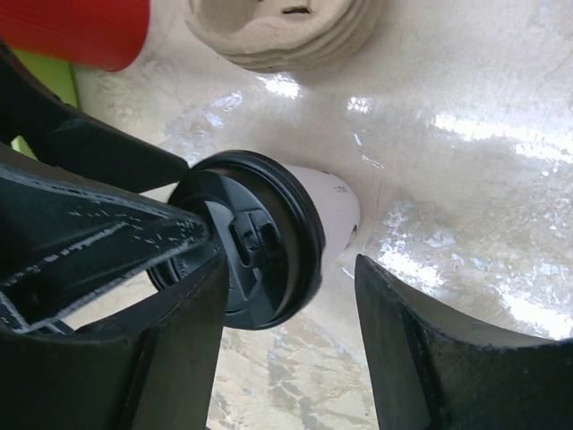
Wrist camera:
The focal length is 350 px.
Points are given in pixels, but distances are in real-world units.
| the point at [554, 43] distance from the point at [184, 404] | 0.245 metres |
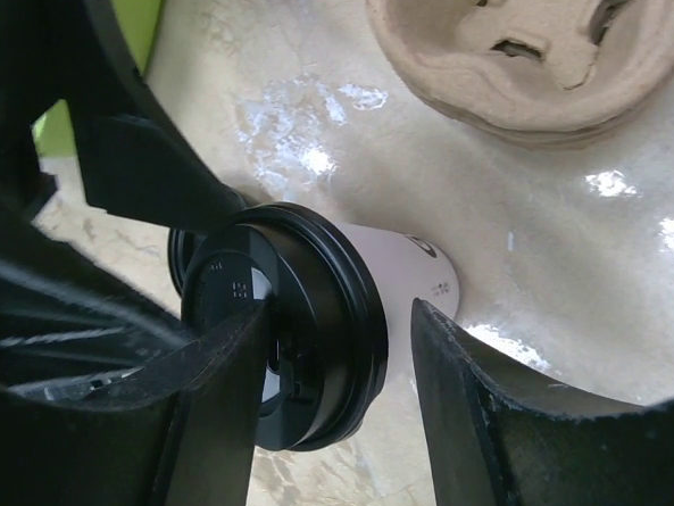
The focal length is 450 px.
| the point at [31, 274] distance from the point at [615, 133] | 0.226 metres |
